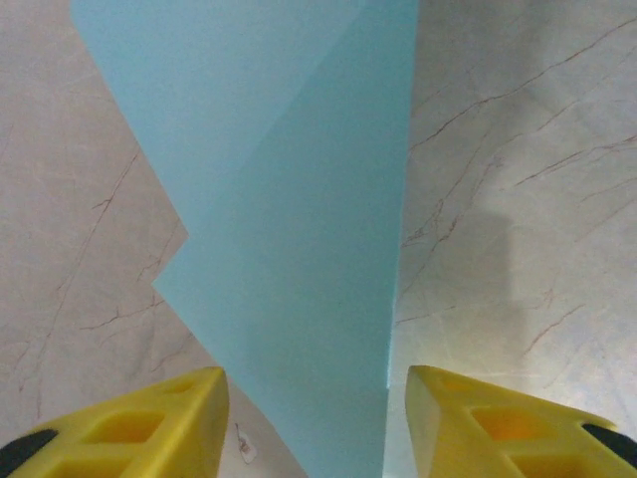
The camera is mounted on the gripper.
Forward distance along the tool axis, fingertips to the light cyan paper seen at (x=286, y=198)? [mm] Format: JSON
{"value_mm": 41}
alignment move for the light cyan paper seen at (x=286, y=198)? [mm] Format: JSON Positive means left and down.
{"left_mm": 9, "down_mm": -33}
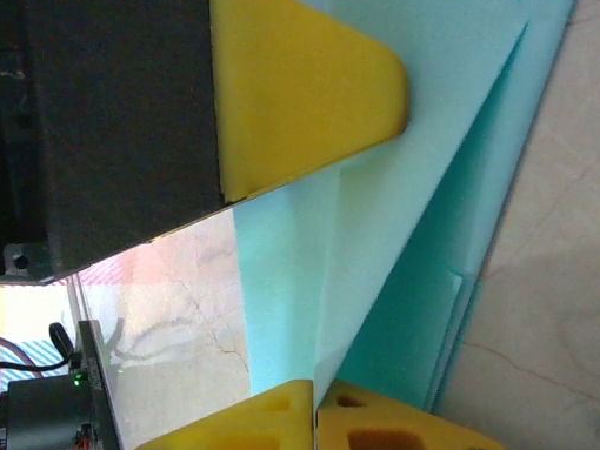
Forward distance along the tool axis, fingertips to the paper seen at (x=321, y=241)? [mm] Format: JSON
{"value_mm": 34}
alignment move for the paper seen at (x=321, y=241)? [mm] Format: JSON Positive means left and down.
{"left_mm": -2, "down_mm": -19}
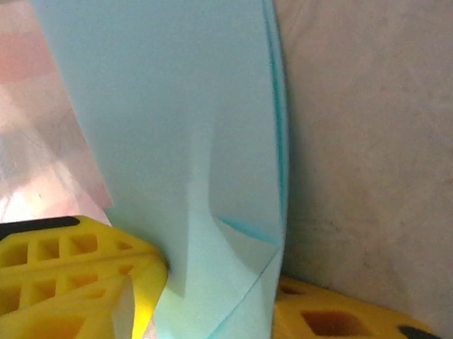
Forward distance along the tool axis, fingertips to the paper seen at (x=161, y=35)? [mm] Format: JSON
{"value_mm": 29}
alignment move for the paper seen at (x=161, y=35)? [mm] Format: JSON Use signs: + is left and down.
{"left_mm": 8, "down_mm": -62}
